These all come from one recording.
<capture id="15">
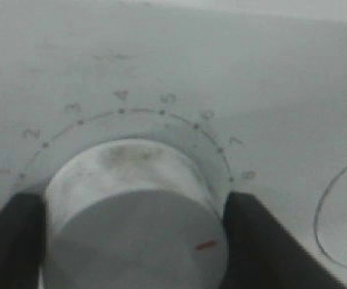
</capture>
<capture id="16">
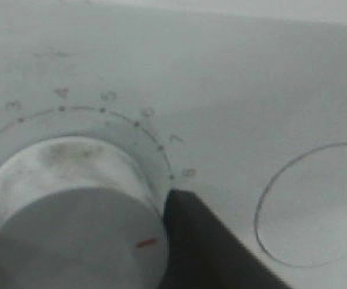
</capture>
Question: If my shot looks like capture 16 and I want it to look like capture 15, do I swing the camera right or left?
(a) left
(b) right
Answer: a

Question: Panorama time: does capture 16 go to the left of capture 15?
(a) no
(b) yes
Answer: a

